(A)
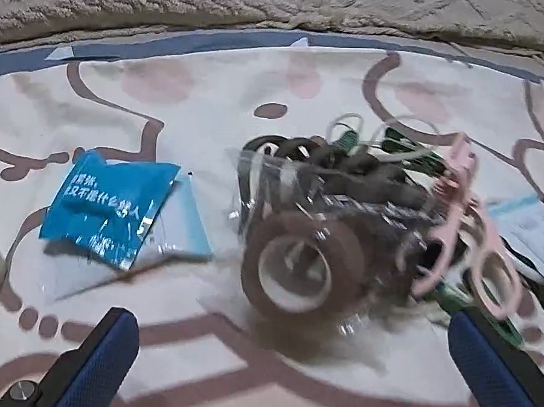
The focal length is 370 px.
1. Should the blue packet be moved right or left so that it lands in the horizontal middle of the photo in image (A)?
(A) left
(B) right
B
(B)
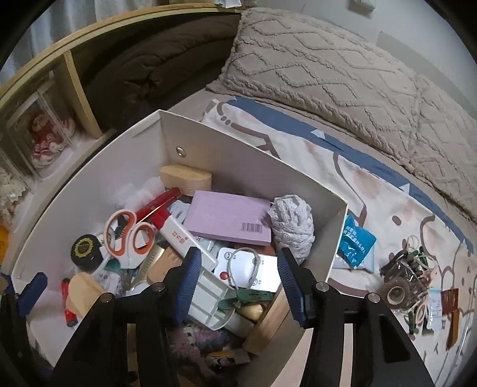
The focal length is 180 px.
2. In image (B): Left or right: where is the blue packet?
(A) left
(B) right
B
